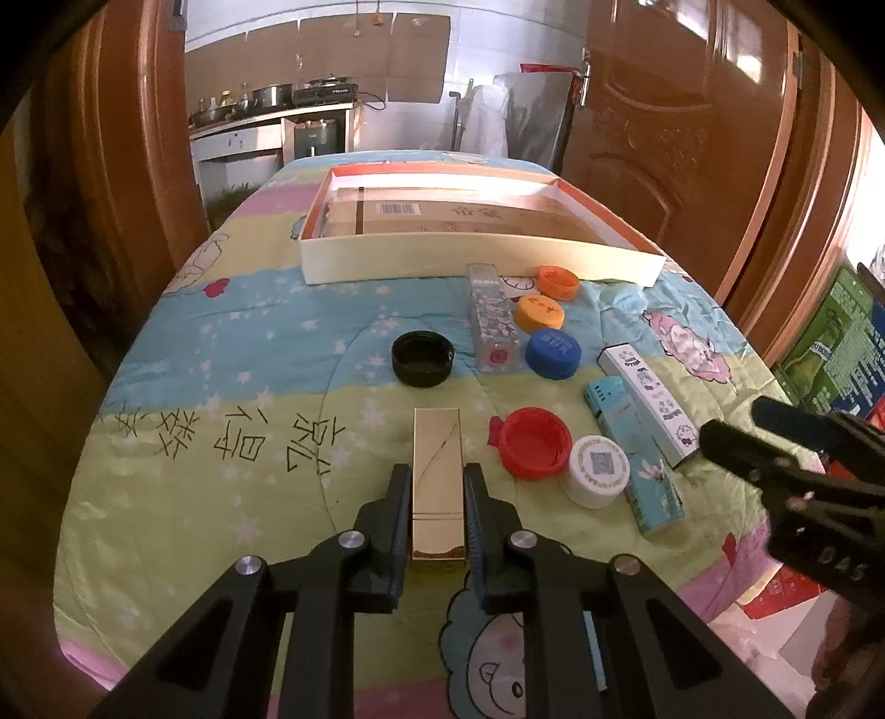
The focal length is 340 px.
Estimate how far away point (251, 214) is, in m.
0.298
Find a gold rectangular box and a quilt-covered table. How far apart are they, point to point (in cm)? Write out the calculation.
Gold rectangular box: pixel (437, 476), depth ~ 11.3 cm
Quilt-covered table: pixel (222, 354), depth ~ 15.9 cm
Gap across the image ~ 12.9 cm
Depth gap = 15.9 - 11.3 = 4.6 cm
Distance = sqrt(gap across the image**2 + depth gap**2) = sqrt(12.9**2 + 4.6**2) = 13.7 cm
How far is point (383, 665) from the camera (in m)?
0.081
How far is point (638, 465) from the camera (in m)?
0.128
